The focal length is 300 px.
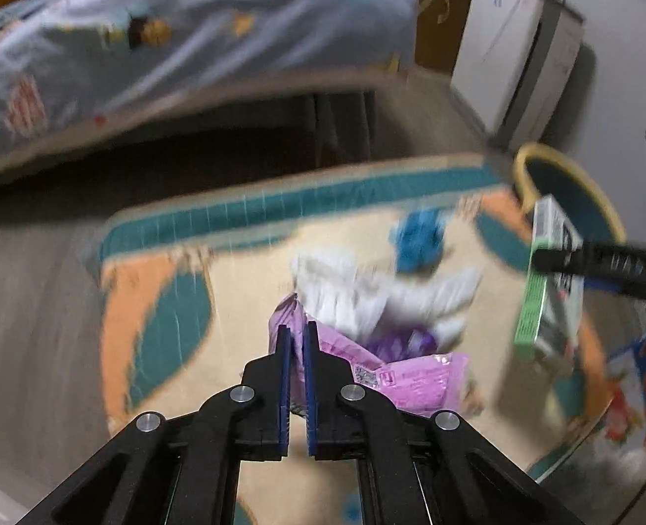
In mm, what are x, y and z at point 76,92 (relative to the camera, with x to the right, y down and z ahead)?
(-474, -337, 376)

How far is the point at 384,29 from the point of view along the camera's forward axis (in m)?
0.345

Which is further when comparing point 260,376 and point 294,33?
point 294,33

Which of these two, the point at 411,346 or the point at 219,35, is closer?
the point at 411,346

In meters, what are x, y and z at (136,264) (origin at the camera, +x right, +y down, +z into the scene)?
(-0.186, 0.002, 0.264)

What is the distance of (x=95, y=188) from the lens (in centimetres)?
62.6

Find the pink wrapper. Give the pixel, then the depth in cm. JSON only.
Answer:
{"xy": [403, 378], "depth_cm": 15.2}

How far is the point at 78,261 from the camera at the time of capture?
0.510 m

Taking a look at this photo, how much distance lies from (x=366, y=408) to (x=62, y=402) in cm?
59.5

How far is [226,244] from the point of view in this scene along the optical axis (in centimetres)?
28.8

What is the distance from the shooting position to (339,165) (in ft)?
2.200

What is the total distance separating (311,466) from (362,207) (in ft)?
0.847

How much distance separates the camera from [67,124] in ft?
1.341

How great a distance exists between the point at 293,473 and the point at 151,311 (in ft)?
0.601

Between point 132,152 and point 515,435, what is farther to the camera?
point 132,152

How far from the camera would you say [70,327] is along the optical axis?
1.417 ft

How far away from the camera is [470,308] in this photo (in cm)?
27.4

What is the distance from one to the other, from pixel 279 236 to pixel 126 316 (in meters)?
0.169
